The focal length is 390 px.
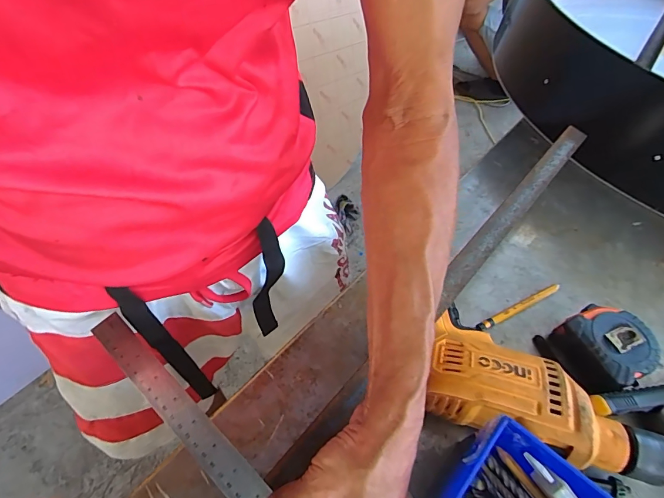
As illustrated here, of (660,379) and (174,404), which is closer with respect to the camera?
(174,404)

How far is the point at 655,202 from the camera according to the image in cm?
59.1

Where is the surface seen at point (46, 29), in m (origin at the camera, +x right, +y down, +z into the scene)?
(-0.121, -0.093, 0.161)

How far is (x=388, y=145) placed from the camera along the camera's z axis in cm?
29.7

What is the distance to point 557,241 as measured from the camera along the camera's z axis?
0.549 meters

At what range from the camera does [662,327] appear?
0.476 meters

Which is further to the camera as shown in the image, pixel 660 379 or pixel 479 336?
pixel 660 379

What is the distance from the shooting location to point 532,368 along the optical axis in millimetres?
360

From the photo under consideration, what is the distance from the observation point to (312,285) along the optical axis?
0.551 meters

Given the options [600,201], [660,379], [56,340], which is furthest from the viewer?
[600,201]

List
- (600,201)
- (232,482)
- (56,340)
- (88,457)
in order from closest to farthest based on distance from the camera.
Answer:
(232,482), (56,340), (600,201), (88,457)

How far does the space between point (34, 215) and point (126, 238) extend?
5.5 centimetres

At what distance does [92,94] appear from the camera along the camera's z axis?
0.212 m

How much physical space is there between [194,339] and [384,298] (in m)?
0.333

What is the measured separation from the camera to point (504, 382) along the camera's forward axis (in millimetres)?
349

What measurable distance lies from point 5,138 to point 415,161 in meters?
0.245

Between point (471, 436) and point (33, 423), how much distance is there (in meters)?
1.186

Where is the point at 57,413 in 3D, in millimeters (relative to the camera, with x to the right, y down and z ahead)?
(-764, 456, 1053)

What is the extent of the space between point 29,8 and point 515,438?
38.2cm

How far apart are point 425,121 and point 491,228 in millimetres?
201

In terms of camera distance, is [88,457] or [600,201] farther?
[88,457]

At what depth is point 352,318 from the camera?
1.449 ft

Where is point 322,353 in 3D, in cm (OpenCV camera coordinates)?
(-1.1, 11.2, 41.7)
